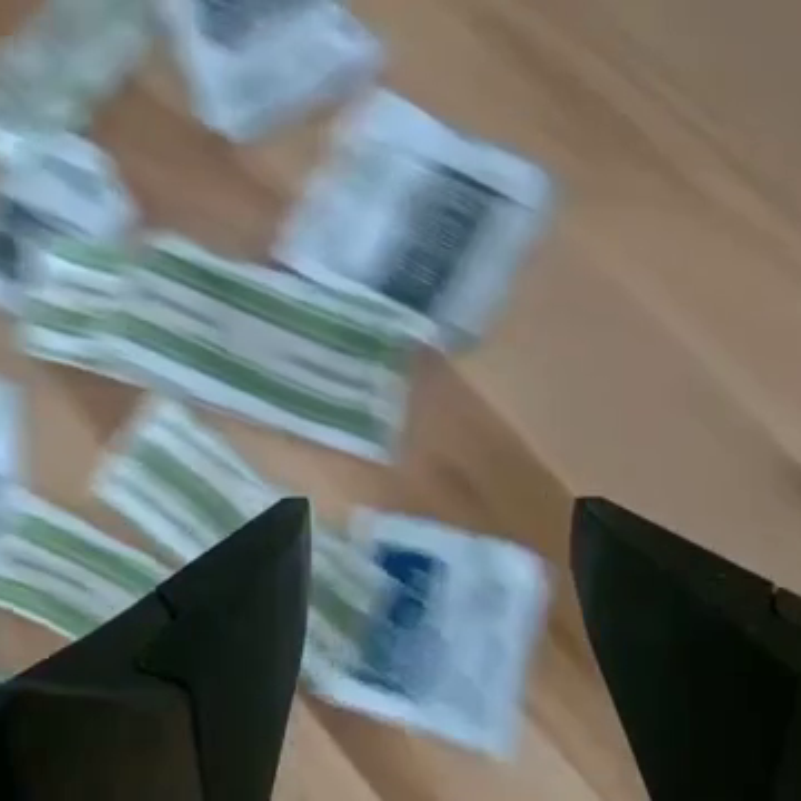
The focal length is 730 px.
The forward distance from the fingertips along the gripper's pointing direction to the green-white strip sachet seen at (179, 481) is 0.081 m.
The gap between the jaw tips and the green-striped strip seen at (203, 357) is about 0.109 m.
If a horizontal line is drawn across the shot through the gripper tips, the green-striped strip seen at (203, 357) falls above it.
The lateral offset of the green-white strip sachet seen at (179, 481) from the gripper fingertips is 0.067 m left.
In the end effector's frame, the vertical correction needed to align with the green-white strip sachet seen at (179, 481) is 0.035 m down.
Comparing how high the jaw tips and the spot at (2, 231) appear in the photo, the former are lower.
